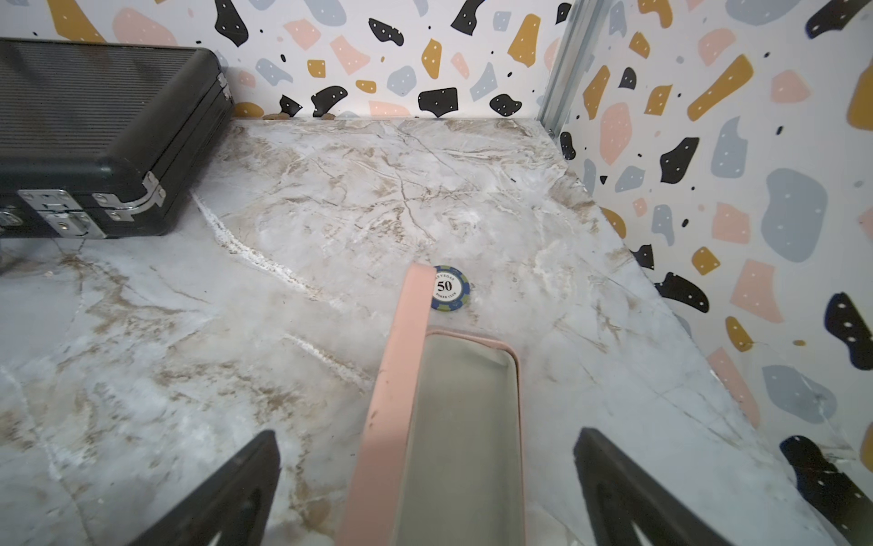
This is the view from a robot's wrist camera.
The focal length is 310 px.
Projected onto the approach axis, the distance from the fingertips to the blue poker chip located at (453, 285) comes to 15.1 centimetres.
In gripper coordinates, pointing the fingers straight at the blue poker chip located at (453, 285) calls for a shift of 1.6 centimetres right and 3.0 centimetres down.
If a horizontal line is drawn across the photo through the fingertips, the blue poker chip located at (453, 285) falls above it.
